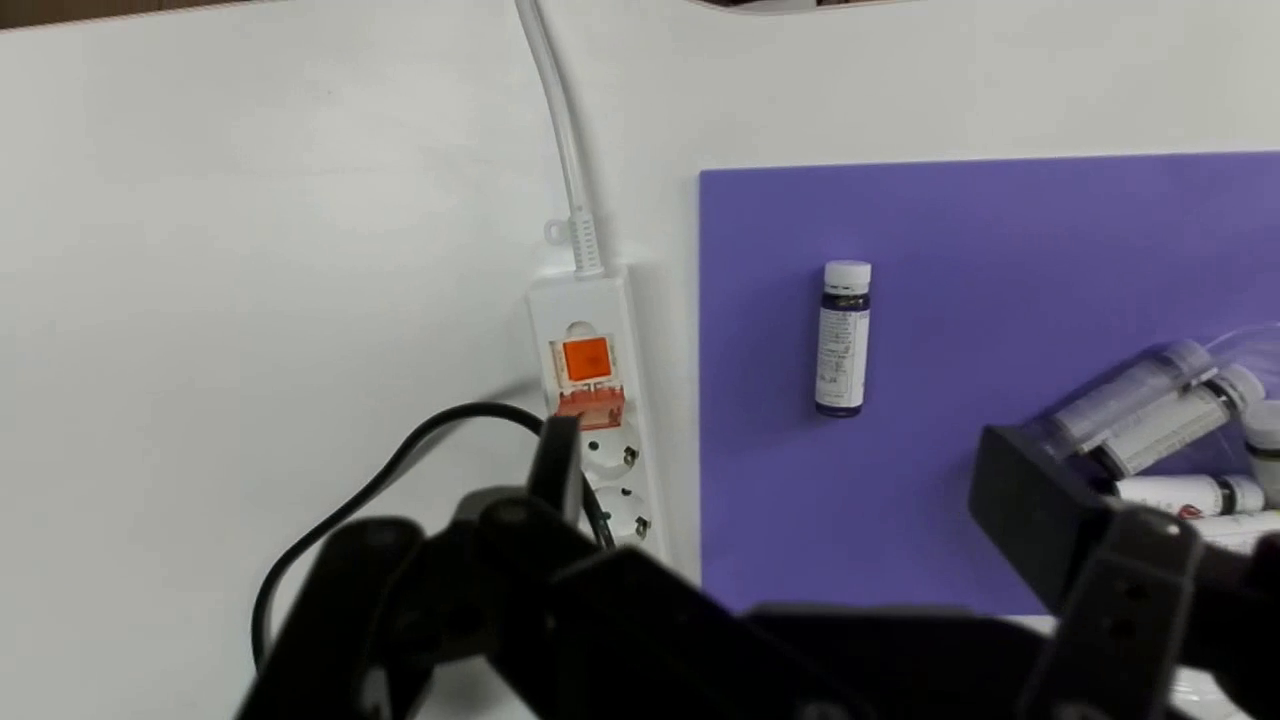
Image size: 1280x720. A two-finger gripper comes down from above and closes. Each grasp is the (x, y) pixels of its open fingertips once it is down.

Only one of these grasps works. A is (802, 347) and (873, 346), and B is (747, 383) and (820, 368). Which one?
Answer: A

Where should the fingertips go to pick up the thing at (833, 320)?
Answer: [[795, 336], [881, 336]]

